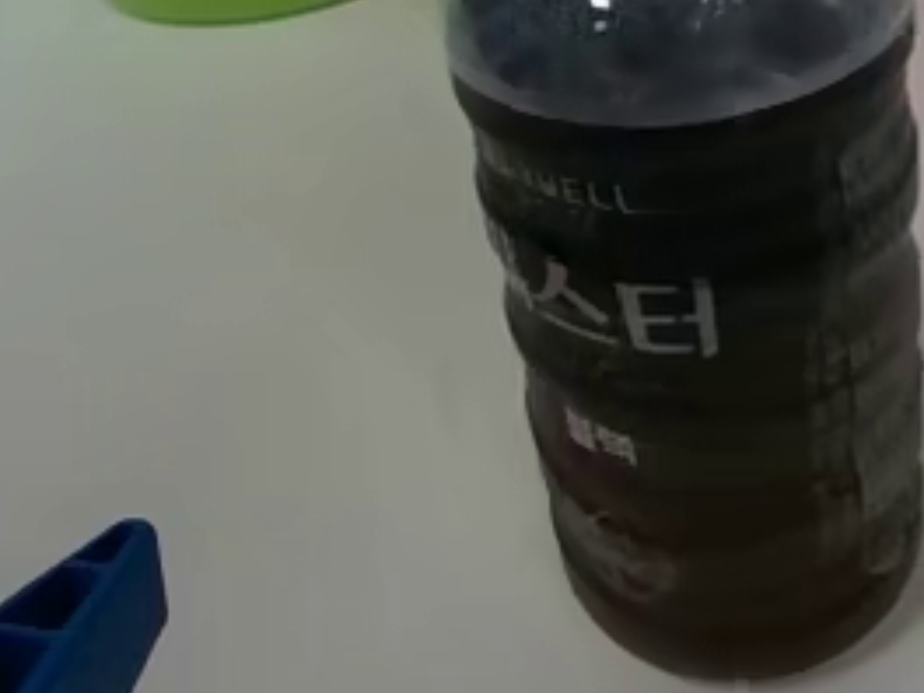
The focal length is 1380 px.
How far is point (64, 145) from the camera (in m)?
0.424
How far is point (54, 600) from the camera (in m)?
0.126
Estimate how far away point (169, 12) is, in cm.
48.3
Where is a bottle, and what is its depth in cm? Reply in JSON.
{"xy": [677, 43], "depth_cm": 17.3}
